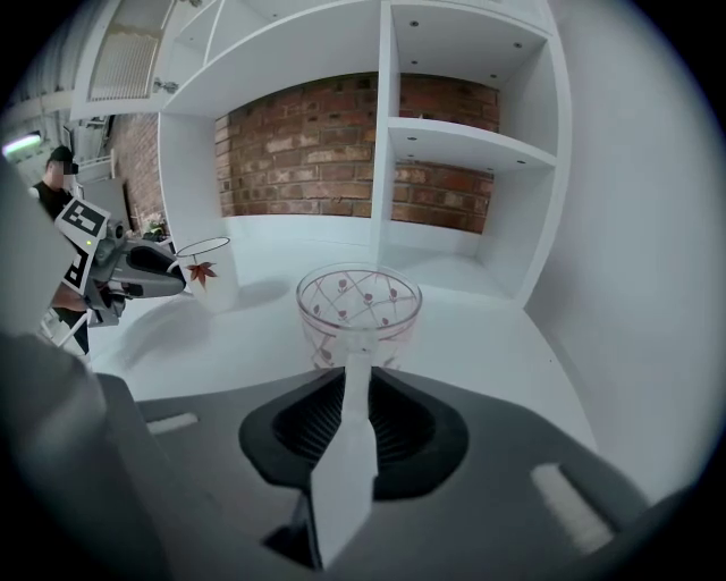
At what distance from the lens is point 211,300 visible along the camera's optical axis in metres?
0.197

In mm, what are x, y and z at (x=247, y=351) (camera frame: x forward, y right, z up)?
(165, -125, -75)

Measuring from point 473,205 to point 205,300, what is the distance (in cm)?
66.7

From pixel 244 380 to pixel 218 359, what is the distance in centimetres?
4.9

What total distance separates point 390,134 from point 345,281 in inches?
9.29

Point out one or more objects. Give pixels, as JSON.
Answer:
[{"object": "clear patterned cup", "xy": [359, 309]}]

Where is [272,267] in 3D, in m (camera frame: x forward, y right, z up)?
(0.353, -0.190, 0.037)

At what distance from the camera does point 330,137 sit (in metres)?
0.441

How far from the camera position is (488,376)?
0.472ft

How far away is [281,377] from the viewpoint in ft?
0.473

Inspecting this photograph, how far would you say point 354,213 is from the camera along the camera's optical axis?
1.793 ft

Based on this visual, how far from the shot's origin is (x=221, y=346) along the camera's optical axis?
0.165m

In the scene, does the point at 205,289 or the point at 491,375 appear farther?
the point at 205,289

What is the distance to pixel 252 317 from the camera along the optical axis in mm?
214

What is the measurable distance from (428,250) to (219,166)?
3.086ft

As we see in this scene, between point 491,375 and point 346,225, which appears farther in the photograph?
point 346,225

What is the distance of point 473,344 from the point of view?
183mm

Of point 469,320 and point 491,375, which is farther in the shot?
point 469,320
